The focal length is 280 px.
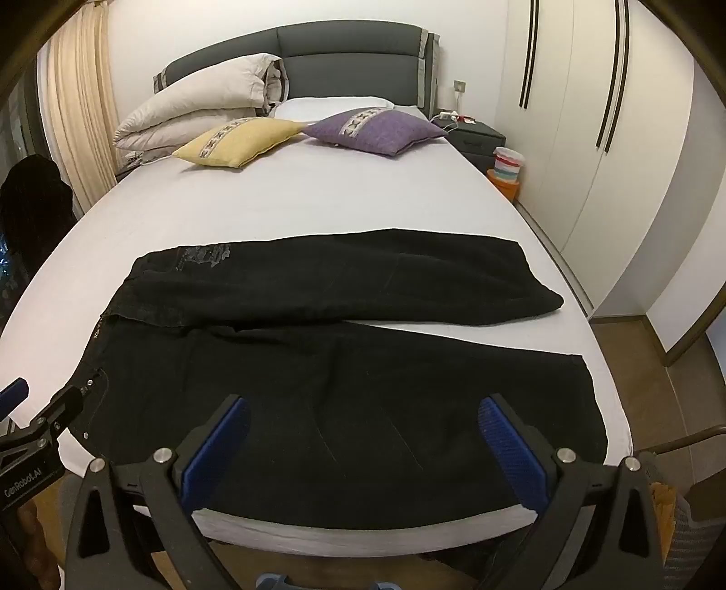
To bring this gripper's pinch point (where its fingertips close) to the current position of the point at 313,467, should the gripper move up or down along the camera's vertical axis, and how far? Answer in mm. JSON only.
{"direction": "down", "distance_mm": 99}

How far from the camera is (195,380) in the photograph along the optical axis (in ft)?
0.862

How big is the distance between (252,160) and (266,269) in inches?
25.64

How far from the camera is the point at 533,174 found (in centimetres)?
138.7

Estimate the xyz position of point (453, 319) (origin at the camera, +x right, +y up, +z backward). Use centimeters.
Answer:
(11.7, -1.2, -33.7)

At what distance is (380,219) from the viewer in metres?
0.519

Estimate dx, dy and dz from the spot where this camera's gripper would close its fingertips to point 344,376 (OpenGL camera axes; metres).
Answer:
(-0.018, -0.031, -0.150)

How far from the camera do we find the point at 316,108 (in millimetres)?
1180

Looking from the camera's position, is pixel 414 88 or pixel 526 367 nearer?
pixel 526 367

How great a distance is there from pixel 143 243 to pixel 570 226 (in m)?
1.808

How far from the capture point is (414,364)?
0.288 meters

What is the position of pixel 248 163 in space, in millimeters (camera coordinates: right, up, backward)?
(-366, 480, -775)

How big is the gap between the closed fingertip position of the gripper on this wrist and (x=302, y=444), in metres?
0.139

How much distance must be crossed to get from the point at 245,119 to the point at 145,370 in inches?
39.17

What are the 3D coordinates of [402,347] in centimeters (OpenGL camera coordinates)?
(4.6, -4.1, -30.3)

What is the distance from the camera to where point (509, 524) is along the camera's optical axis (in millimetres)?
179

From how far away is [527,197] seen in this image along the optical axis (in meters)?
1.508

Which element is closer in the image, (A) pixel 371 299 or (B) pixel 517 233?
(A) pixel 371 299

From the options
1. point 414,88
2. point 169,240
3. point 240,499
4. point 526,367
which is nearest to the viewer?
point 240,499

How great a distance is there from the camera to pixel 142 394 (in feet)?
0.787

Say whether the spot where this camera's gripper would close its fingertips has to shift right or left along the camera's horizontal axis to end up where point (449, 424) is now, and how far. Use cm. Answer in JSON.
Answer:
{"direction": "right", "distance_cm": 8.4}

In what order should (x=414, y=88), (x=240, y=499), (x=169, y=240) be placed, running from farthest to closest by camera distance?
(x=414, y=88) > (x=169, y=240) > (x=240, y=499)

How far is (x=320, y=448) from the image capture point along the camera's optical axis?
0.735ft

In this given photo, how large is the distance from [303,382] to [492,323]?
0.246 metres

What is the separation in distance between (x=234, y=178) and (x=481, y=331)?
2.500 ft

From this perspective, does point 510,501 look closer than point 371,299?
Yes

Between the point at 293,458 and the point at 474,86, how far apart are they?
234.6 centimetres
